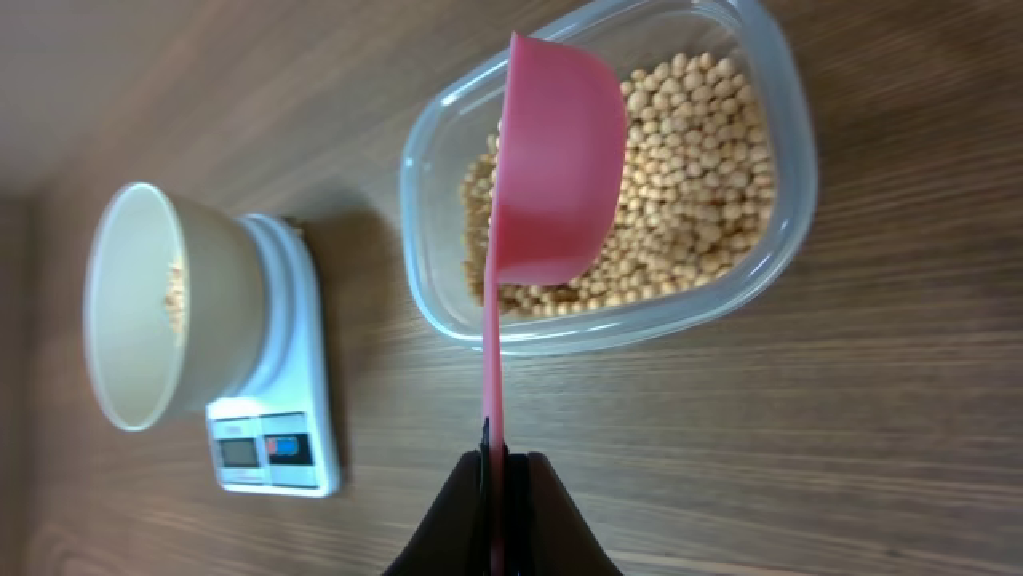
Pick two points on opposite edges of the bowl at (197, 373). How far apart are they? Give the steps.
Physical size ≈ 13.7 cm
Edges: (174, 197), (174, 416)
Size in pixels = 416 − 197 = 219 px
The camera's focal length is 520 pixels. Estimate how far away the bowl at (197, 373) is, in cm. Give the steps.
Distance from the camera = focal length × physical size ÷ size in pixels = 520 × 13.7 ÷ 219 = 32.5 cm
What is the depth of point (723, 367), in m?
0.223
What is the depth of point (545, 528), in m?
0.065
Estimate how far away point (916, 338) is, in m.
0.185
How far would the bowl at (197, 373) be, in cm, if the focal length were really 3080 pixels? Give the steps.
Distance from the camera = focal length × physical size ÷ size in pixels = 3080 × 13.7 ÷ 219 = 192.7 cm
